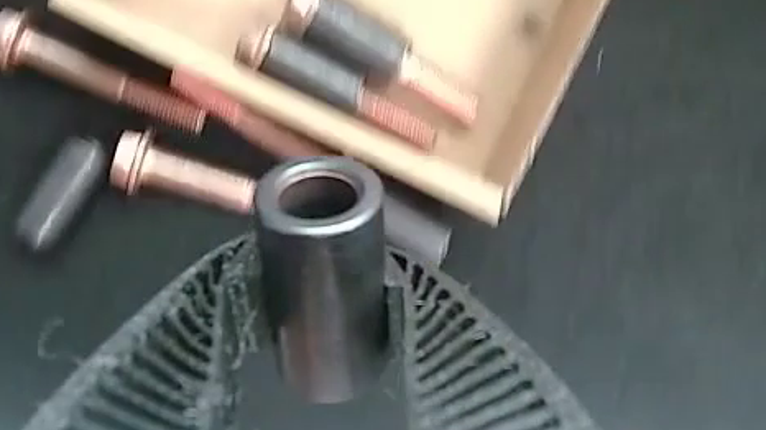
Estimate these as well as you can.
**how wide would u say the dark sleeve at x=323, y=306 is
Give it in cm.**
For the dark sleeve at x=323, y=306, the width is 1.9 centimetres.

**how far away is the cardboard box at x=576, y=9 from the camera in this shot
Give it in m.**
The cardboard box at x=576, y=9 has a depth from the camera of 0.268 metres.

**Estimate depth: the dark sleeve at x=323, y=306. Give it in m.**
In camera coordinates, the dark sleeve at x=323, y=306 has a depth of 0.112 metres.

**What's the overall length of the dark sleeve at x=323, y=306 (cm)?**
Taking its longest dimension, the dark sleeve at x=323, y=306 measures about 4.1 centimetres.

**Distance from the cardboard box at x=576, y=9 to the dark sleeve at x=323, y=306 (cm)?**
The dark sleeve at x=323, y=306 and the cardboard box at x=576, y=9 sit about 19.3 centimetres from each other.

